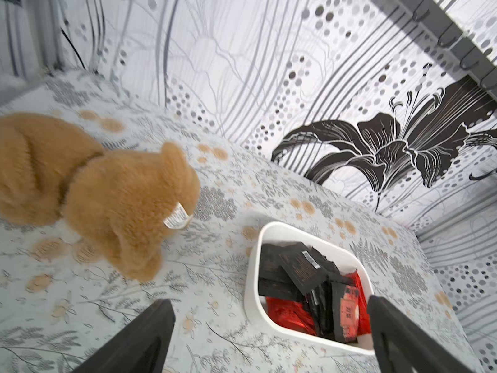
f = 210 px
- How far left/right must the TCP travel to sit in line with the brown plush toy located at (109, 199)? Answer in a sentence.
- Lining my fingers up with the brown plush toy located at (109, 199) takes a sideways move of 16.7 cm to the left.
- After going 9.4 cm forward, am I still short of the brown plush toy located at (109, 199)? (Y/N)
- Y
